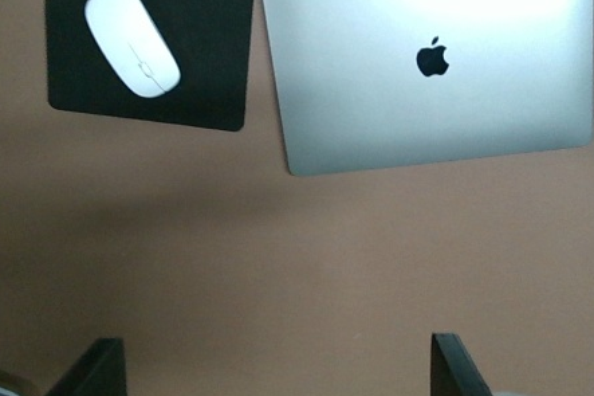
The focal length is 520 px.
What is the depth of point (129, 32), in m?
0.490
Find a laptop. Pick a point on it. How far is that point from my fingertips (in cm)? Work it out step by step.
Where the fingertips would meet: pixel (281, 347), depth ≈ 16.4 cm
Laptop: pixel (439, 50), depth ≈ 49.4 cm
Ahead = object depth − fingertip depth = 49.4 − 16.4 = 33.0 cm
Right of the fingertips ≈ 12.9 cm
Down from the fingertips ≈ -15.8 cm
Distance = √(ahead² + right² + down²) = √(33.0² + 12.9² + (-15.8)²) = 38.8 cm
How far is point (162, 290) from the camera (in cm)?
58.9
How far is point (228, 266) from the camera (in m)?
0.576
